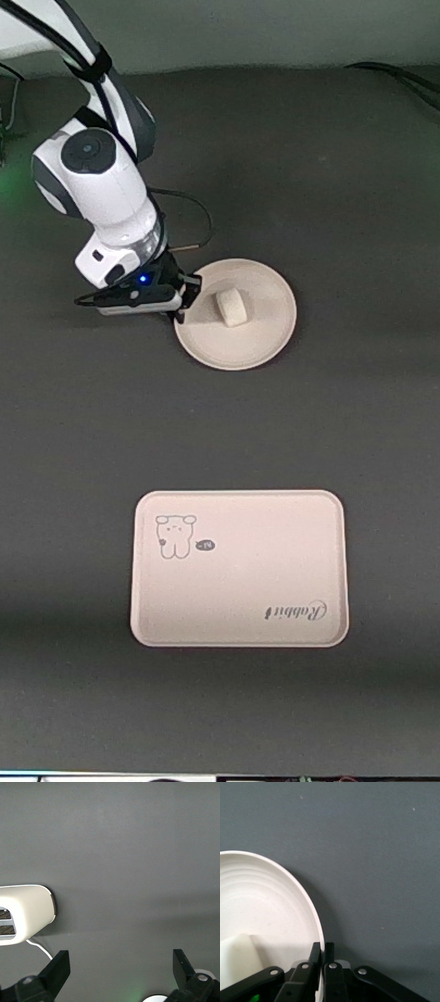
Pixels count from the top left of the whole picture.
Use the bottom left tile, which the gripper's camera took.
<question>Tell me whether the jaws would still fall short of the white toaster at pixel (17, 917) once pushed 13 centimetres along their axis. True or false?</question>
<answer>true</answer>
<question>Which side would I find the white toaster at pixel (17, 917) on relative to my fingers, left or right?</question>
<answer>left</answer>
